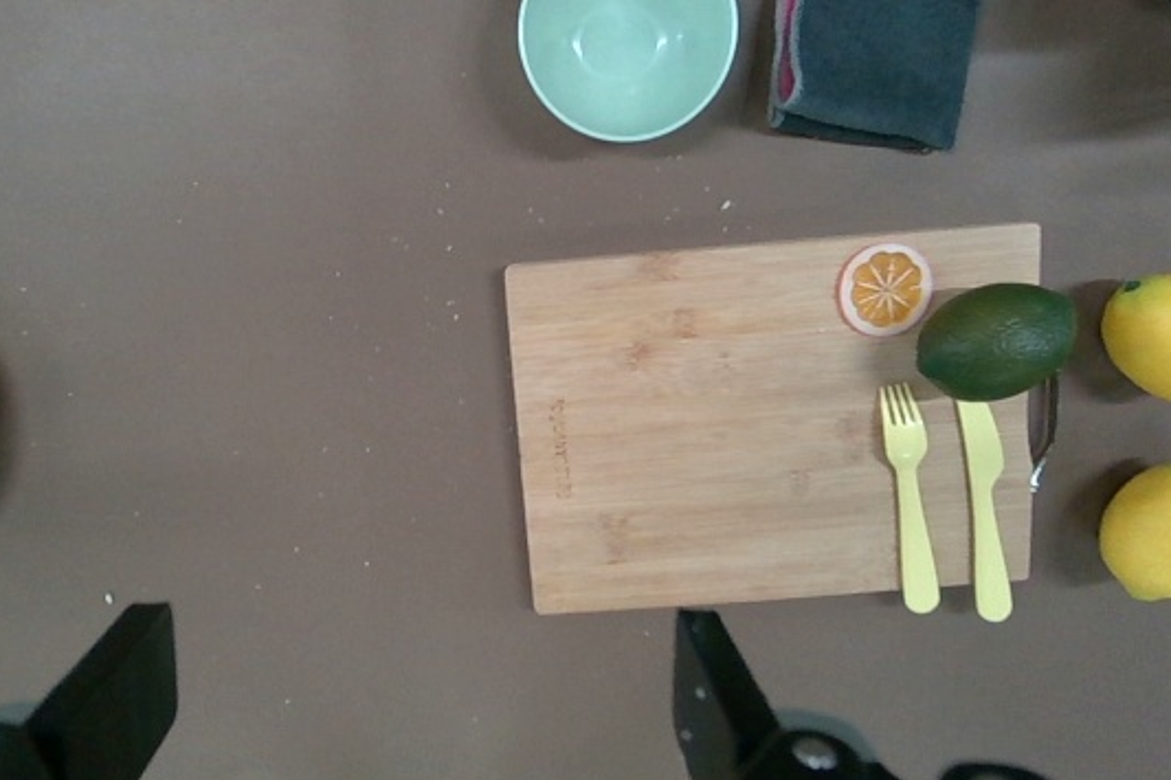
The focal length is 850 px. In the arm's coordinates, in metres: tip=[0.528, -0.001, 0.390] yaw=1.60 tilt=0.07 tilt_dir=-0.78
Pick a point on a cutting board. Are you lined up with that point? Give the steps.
Cutting board: at (699, 442)
Where the gripper would land: (496, 312)
Offset right in the image: about 0.131 m
Offset up in the image: about -0.085 m
Image right, in the arm's axes = (cos(yaw), sin(yaw)) = (cos(1.60), sin(1.60)) = (-0.029, 1.000)
Image up, in the arm's axes = (-sin(yaw), cos(yaw)) = (-1.000, -0.029)
Move = offset right * image right + offset up * image up = 0.131 * (-0.029, 1.000) + (-0.085) * (-1.000, -0.029) = (0.081, 0.133) m
Target = tip + move = (0.528, -0.001) + (0.081, 0.133) = (0.609, 0.132) m
Distance to move = sqrt(0.081^2 + 0.133^2) = 0.156 m
Lined up (within 0.02 m)? 0.156 >= 0.02, so no
